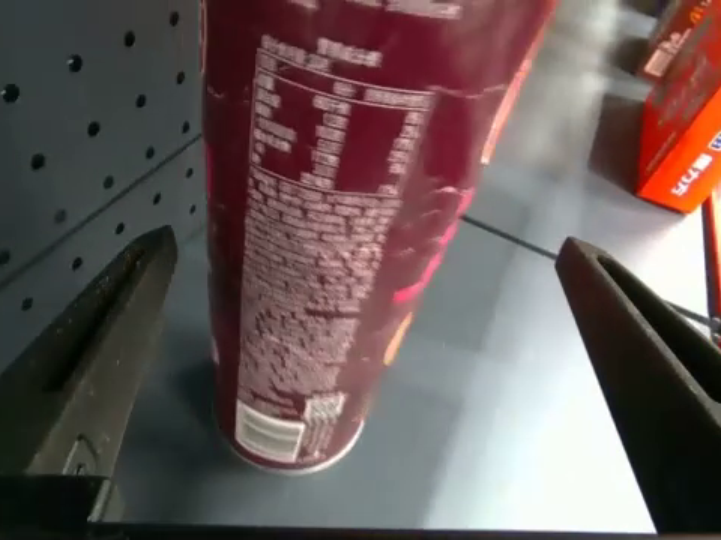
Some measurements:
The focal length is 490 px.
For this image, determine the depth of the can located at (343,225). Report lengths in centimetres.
10 centimetres.
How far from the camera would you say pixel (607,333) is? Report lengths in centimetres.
11 centimetres.
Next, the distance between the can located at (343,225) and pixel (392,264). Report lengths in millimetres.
18 millimetres.
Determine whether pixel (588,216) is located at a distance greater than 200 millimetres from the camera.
Yes.
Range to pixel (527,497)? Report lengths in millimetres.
207 millimetres.
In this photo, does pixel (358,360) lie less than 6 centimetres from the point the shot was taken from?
No.
